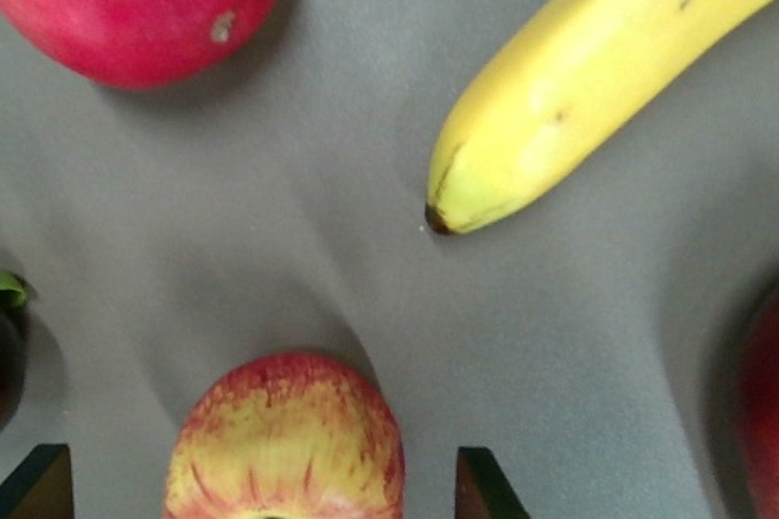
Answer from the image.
Turned a quarter turn clockwise, would the apple at pixel 285,497 sit above the banana at pixel 621,68 in the picture? -> Yes.
In which direction, leftward or rightward from the camera, would a sideways sweep of the banana at pixel 621,68 bring it into contact with the apple at pixel 285,497? -> Leftward.
